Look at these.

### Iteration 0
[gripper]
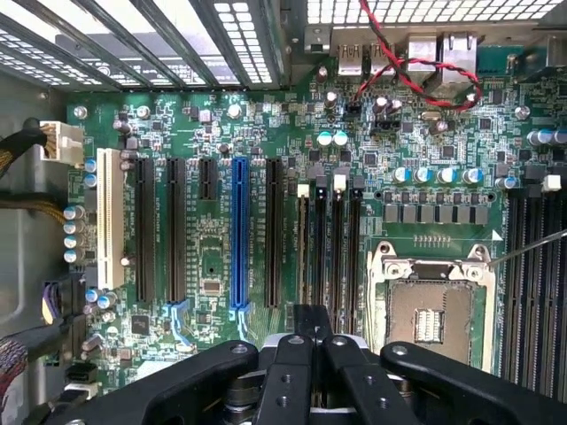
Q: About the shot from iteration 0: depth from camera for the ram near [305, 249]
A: The distance between the lens and the ram near [305, 249] is 21.5 centimeters.

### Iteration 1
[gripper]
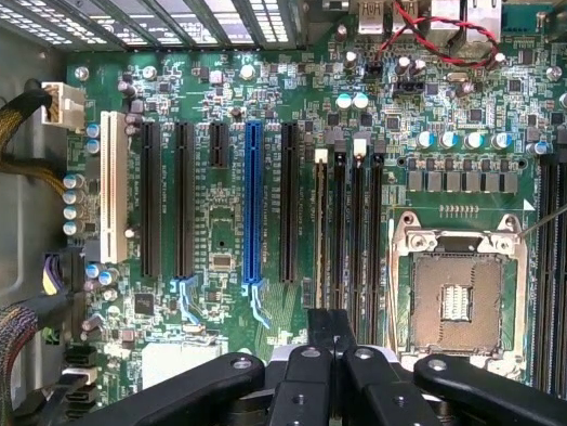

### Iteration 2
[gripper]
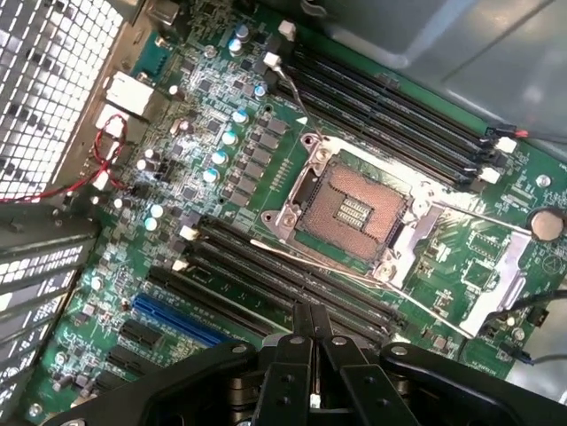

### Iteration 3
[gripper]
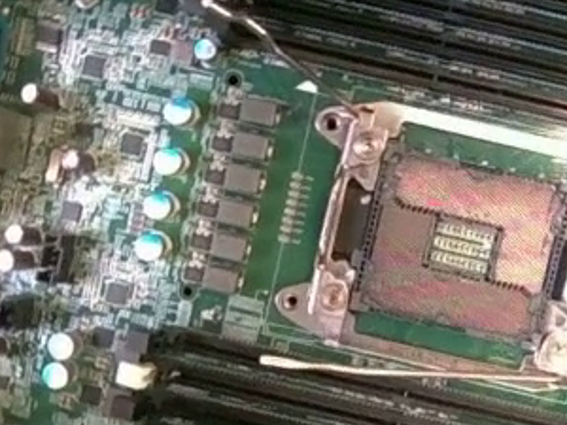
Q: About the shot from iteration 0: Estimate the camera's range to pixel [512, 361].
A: Pixel [512, 361] has a depth from the camera of 21.0 centimeters.
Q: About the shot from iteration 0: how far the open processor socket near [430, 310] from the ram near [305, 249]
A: Between the open processor socket near [430, 310] and the ram near [305, 249], the distance is 8.5 centimeters.
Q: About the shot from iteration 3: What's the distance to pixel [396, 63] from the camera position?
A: From where the picture was taken, pixel [396, 63] is about 22.6 centimeters away.
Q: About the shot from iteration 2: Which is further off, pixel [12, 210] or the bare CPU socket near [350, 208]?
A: Of pixel [12, 210] and the bare CPU socket near [350, 208], the more distant from the viewpoint is the bare CPU socket near [350, 208].
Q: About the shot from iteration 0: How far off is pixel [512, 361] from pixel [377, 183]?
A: Going straight from pixel [377, 183] to pixel [512, 361] covers 13.6 centimeters.
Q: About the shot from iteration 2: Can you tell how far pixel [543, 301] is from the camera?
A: Pixel [543, 301] lies at roughly 20.0 centimeters from the camera.
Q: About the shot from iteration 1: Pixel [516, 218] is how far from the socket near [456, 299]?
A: Straight-line distance, the socket near [456, 299] to pixel [516, 218]: 5.7 centimeters.
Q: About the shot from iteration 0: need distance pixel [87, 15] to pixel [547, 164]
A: The Euclidean distance from pixel [87, 15] to pixel [547, 164] measures 24.8 centimeters.
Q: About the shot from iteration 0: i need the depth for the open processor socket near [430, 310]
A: The z-distance from the camera to the open processor socket near [430, 310] is 21.2 centimeters.
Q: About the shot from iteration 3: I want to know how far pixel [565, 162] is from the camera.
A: From the look of it, pixel [565, 162] is 22.1 centimeters from the camera.
